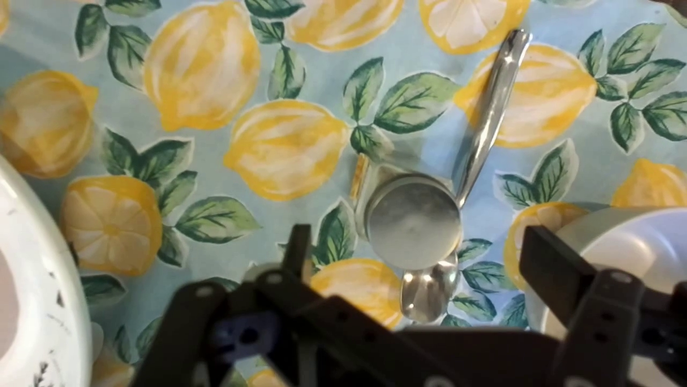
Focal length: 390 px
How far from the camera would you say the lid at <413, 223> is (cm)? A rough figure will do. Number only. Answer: 17
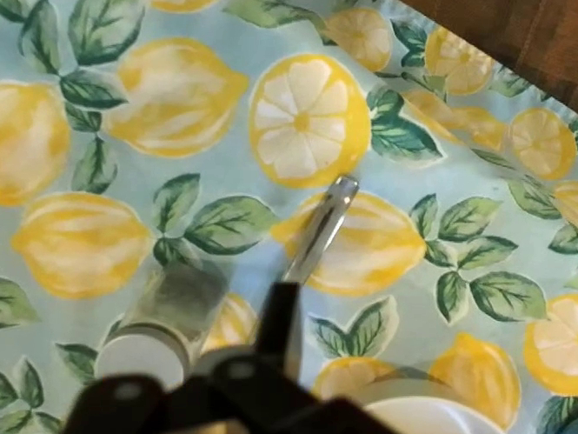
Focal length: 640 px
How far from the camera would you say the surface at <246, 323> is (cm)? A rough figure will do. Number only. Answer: 41
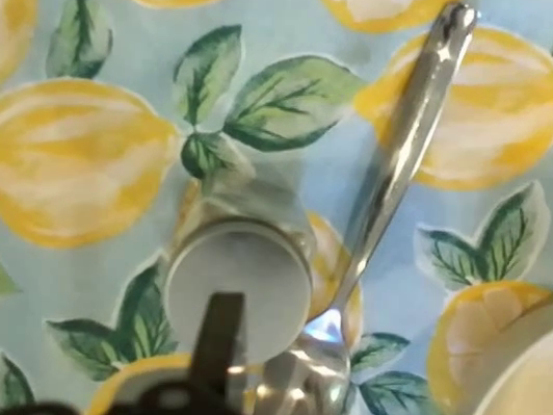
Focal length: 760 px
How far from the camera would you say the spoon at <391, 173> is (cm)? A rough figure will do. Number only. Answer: 31
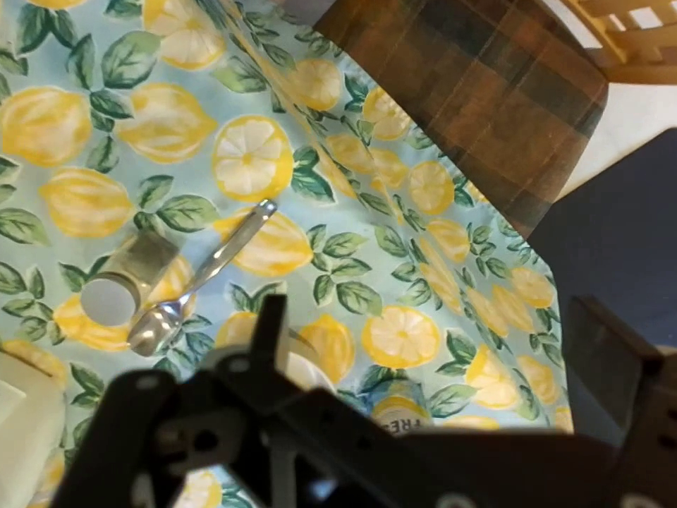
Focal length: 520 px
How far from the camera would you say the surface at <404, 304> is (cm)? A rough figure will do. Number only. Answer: 51
